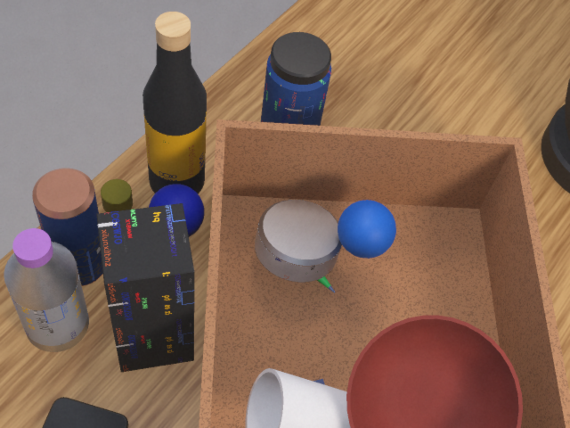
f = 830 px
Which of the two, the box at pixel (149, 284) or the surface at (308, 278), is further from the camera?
The surface at (308, 278)
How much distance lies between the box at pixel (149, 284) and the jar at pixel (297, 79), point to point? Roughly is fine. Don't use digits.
Eleven inches
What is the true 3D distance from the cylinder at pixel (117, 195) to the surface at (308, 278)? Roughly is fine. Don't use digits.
Nine inches
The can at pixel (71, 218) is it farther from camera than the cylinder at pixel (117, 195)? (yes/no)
No
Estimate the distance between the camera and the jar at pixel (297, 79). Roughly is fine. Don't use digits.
Thirty-two inches
